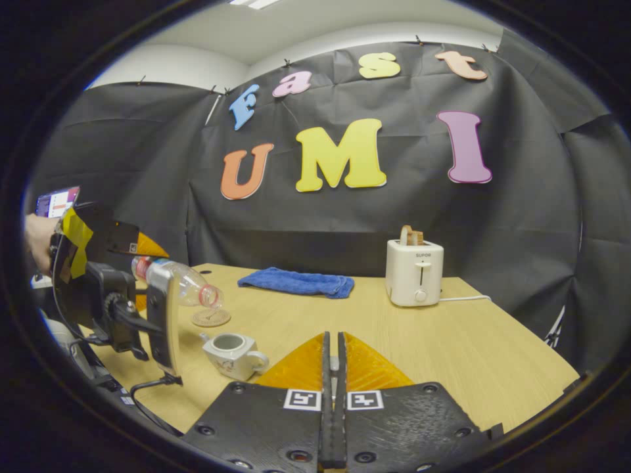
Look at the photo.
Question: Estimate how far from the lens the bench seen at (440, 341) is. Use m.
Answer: Measured from the camera, the bench seen at (440, 341) is 0.270 meters away.

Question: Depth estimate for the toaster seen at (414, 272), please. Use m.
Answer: In camera coordinates, the toaster seen at (414, 272) has a depth of 0.423 meters.

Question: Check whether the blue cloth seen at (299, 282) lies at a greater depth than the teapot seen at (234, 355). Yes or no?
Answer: yes

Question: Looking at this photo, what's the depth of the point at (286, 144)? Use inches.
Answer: The point at (286, 144) appears at a camera distance of 32.9 inches.

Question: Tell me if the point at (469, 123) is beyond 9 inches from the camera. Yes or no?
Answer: yes

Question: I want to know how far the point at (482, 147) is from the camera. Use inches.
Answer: The camera sees the point at (482, 147) at a depth of 17.6 inches.

